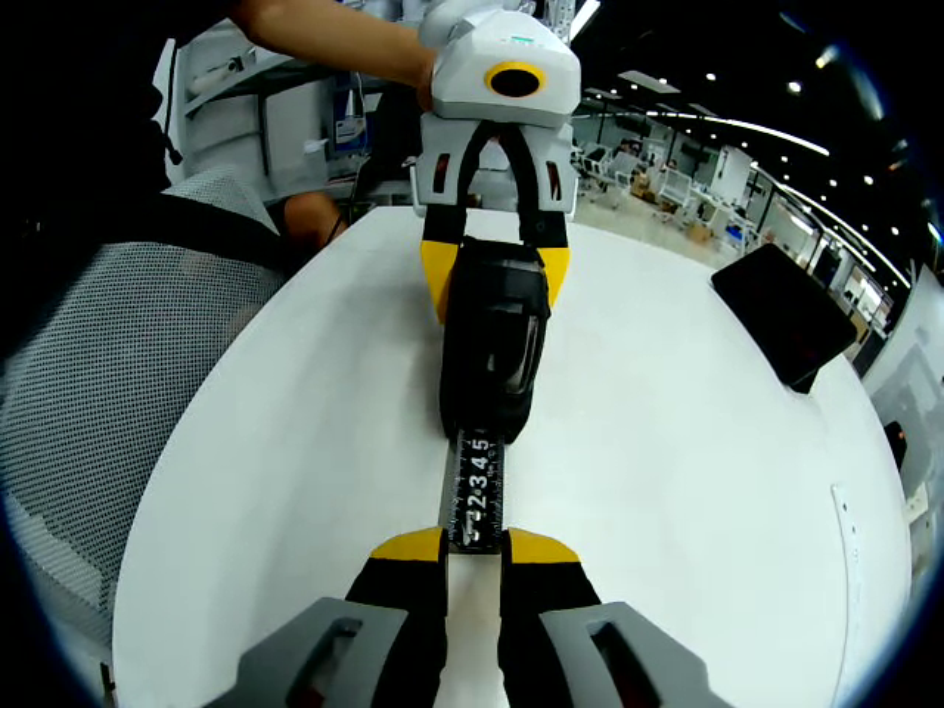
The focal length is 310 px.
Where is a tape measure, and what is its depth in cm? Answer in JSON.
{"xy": [477, 483], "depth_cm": 13.3}
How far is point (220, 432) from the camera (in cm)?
14.6
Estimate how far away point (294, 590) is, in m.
0.10
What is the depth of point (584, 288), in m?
0.29
